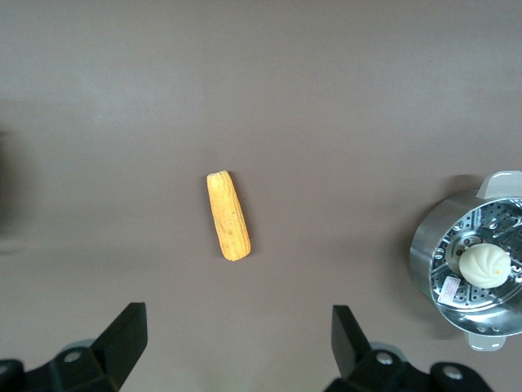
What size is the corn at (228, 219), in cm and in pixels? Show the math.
Real size ≈ 15.2 cm
Edge pixels: (216, 172), (239, 259)
Size in pixels = √((239 − 216)² + (259 − 172)²) = 90 px
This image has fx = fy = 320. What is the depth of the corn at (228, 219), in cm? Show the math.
Depth = focal length × real size ÷ size in pixels = 320 × 15.2 ÷ 90 = 54.0 cm
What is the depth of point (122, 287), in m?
0.602
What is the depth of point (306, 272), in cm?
59.0
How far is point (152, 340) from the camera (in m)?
0.625
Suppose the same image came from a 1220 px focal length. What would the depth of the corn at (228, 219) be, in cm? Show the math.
Depth = focal length × real size ÷ size in pixels = 1220 × 15.2 ÷ 90 = 206.0 cm
